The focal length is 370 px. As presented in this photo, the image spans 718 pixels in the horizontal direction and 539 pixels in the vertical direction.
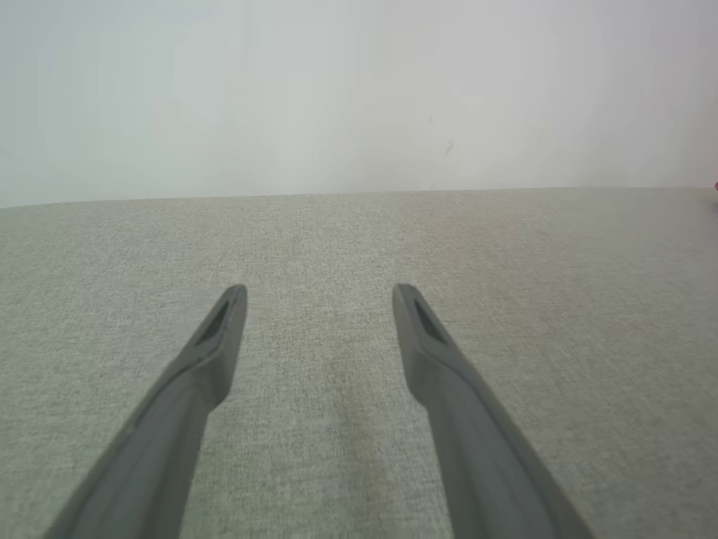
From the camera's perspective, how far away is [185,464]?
0.218 feet

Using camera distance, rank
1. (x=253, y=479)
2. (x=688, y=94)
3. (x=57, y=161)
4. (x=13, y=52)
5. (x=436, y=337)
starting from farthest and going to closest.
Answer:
(x=688, y=94), (x=57, y=161), (x=13, y=52), (x=253, y=479), (x=436, y=337)

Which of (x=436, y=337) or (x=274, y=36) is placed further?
(x=274, y=36)

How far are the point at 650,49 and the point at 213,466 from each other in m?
0.737

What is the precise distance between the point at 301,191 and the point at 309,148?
0.061 meters

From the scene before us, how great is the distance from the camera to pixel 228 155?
0.475 m

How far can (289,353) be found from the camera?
0.563ft

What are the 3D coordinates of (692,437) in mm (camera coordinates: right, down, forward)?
(143, 72, 161)

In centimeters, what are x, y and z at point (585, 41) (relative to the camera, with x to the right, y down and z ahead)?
(30.5, -30.7, 52.0)

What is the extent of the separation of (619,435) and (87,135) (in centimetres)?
57.2

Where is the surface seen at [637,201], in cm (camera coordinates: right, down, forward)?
(28.9, -7.1, 40.5)

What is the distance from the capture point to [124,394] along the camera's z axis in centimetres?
14.3

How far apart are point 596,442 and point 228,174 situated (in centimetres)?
48.1

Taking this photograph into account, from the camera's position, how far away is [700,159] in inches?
26.58

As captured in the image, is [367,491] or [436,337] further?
[367,491]

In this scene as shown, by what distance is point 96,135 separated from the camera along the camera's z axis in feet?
1.371

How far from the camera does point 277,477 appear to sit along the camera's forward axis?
0.413 feet

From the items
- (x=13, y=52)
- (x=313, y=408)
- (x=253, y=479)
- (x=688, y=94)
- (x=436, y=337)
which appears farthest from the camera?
(x=688, y=94)

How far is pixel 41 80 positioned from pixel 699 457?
0.631m

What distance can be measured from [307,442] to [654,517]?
130mm

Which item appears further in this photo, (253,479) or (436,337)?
(253,479)

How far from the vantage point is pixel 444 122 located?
0.531 meters

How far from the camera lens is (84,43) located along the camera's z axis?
14.59 inches
